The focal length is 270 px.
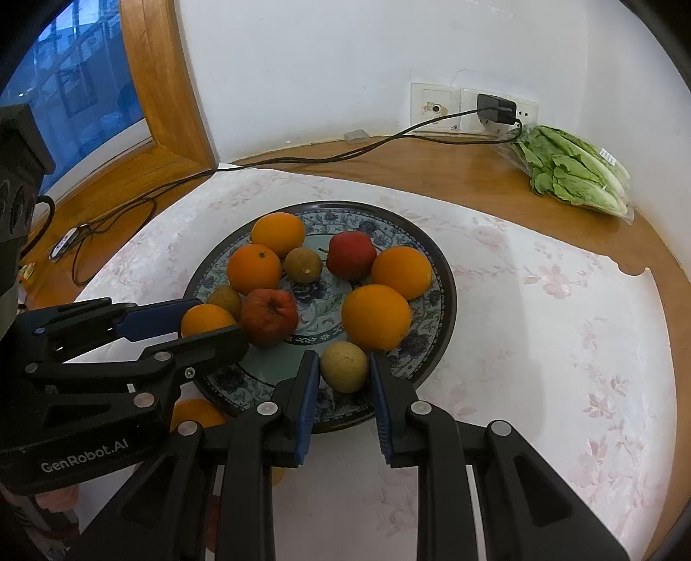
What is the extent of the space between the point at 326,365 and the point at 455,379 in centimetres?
7.1

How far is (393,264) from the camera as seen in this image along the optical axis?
0.472 ft

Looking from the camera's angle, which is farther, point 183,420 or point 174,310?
point 174,310

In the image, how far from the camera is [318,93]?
1.062 feet

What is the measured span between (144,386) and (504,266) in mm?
226

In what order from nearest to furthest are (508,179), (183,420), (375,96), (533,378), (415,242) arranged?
(183,420) → (533,378) → (415,242) → (508,179) → (375,96)

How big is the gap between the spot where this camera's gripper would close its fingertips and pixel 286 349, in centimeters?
3.9

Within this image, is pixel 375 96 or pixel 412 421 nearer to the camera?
pixel 412 421

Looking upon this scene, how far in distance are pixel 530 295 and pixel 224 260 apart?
0.751 ft

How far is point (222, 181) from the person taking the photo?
0.322 metres

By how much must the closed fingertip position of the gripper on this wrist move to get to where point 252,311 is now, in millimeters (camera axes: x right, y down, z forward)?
(-49, -25, 1)

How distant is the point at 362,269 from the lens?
160 millimetres

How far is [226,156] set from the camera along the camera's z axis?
375mm

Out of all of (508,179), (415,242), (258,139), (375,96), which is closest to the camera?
(415,242)

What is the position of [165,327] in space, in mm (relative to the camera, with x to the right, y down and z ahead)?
(-105, 22, 129)

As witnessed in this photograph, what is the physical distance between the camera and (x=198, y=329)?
0.394 ft

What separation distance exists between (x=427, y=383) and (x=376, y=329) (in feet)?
0.143

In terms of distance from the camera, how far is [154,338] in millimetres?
153

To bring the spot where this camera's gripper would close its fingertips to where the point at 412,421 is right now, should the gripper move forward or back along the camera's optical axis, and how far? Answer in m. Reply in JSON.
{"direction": "back", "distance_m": 0.056}

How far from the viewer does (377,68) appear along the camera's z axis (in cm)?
29.7

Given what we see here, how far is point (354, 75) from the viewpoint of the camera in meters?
0.306

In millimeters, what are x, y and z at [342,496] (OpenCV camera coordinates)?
(-2, 98, 98)

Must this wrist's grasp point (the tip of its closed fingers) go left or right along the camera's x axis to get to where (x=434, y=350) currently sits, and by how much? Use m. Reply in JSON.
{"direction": "right", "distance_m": 0.042}

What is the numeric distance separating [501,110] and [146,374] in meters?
0.473

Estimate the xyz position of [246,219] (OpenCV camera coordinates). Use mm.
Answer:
(-98, -70, 246)

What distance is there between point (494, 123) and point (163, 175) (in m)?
0.594

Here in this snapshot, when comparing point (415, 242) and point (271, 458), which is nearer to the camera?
point (271, 458)
